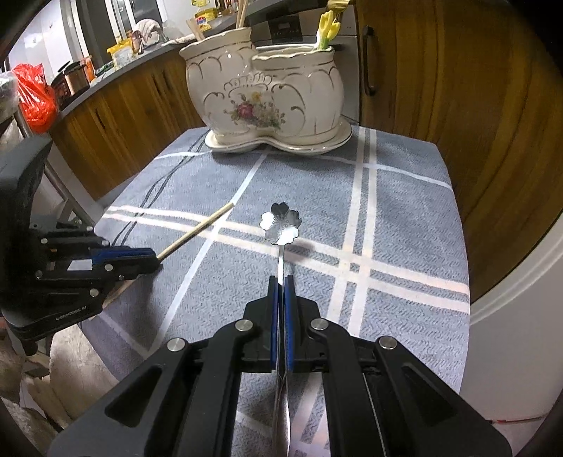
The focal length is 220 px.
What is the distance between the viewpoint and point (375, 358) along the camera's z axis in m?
0.06

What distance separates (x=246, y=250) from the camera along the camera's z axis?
16.7 centimetres

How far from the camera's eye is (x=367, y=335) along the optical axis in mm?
112

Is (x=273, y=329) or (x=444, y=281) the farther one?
(x=444, y=281)

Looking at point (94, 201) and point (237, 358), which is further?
point (94, 201)

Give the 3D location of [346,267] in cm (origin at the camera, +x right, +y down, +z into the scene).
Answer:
(4.7, 2.6, 14.3)

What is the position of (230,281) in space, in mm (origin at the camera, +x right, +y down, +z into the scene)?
(-35, 37, 152)

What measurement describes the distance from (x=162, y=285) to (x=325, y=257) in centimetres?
13.3

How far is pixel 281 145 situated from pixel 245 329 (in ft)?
0.62

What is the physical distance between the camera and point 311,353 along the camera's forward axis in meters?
0.07

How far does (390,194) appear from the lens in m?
0.18

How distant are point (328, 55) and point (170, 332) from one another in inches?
10.30

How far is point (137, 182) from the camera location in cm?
27.4

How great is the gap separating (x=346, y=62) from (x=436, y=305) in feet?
1.54

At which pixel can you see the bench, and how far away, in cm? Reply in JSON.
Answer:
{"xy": [404, 246], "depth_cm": 14.4}

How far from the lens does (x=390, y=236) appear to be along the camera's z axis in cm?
15.1

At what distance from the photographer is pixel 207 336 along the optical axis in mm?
128

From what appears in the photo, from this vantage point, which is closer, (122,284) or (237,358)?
(237,358)

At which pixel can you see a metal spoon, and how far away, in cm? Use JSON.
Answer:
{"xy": [281, 223], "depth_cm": 14.2}
